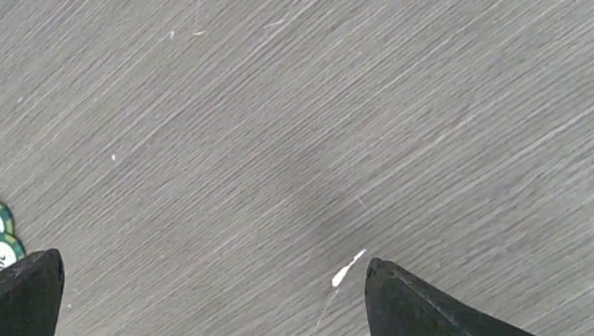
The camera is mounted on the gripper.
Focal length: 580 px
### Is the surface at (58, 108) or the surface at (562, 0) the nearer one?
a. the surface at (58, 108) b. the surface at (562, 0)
b

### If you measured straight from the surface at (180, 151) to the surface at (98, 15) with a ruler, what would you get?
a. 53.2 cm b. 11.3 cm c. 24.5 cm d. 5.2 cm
b

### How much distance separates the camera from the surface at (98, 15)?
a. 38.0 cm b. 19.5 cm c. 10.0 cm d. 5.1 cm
a

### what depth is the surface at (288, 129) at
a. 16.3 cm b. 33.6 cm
b

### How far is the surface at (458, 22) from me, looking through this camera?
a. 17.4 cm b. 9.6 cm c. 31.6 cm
c

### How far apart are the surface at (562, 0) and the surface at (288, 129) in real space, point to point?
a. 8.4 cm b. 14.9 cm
b

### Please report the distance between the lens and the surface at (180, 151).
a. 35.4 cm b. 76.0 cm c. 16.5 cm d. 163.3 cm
a

